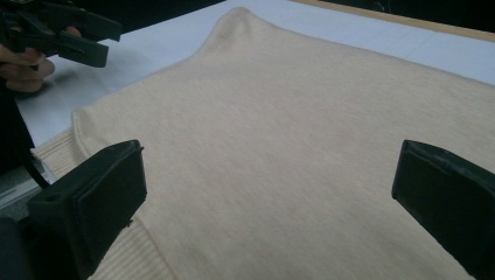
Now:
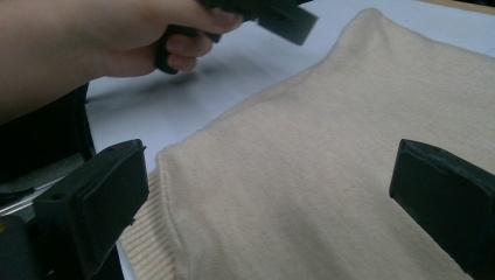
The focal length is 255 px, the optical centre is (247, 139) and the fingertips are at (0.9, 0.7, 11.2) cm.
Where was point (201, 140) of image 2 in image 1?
[110, 101]
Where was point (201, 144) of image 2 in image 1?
[111, 103]
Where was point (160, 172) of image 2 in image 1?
[76, 123]
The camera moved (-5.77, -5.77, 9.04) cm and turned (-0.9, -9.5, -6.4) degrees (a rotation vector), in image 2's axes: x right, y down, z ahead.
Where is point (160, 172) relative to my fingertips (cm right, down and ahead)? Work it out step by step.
Match in image 1: (76, 123)
Lens distortion: small
Corrected for the turn = (76, 123) rotated by (0.9, 9.5, 6.4) degrees = (134, 105)
Shift in y = 105 - 172 = -67 px
Pixels from centre = 105 - 139 = -34 px
Depth = (focal length · move down - pixels from centre · move ahead) / shift = (255 · (-5.77) - (-34) · 9.04) / (-67) = (-1471.35 - (-307.36)) / (-67) = -1163.99 / (-67) = 17.4 cm
Right of the camera = (x - centre x) · depth / focal length = (160 - 247) · 17.4 / 255 = -5.9 cm
Down from the camera = (y - centre y) · depth / focal length = (172 - 139) · 17.4 / 255 = 2.3 cm
From the fingertips = (right, down, depth) - fingertips = (-5.9, 2.3, 17.4) - (0.9, 0.7, 11.2) = (-6.8, 1.6, 6.2) cm
Between the fingers? no
